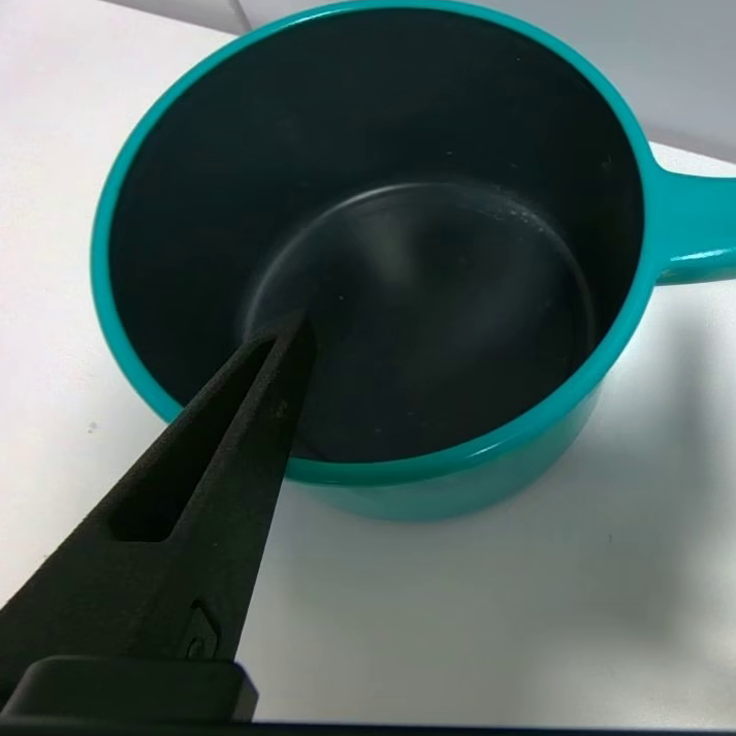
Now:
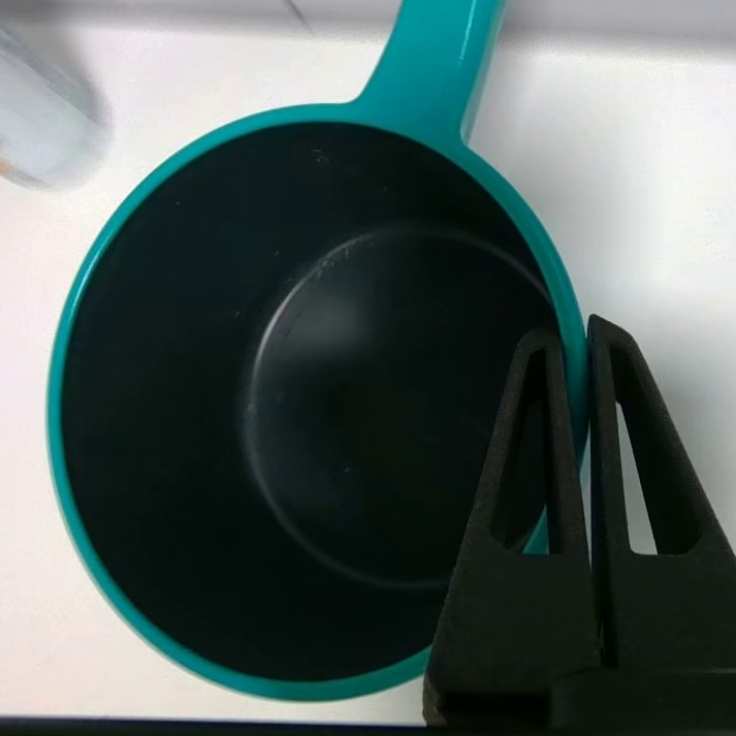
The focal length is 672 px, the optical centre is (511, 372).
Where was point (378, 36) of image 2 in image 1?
hidden
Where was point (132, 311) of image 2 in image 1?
on the gripper
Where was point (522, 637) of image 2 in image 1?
on the gripper
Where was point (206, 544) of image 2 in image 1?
on the gripper
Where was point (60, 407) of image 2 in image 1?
on the gripper
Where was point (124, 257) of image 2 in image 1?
on the gripper
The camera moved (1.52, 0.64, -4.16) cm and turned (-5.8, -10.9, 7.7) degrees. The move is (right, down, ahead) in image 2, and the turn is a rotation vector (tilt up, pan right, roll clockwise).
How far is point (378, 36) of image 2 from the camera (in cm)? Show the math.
Same point in image 1: hidden, so can't triangulate
Depth ≈ 28.0 cm
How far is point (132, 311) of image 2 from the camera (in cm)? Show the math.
Same point in image 1: it moves with the camera, so can't triangulate
Depth ≈ 10.9 cm
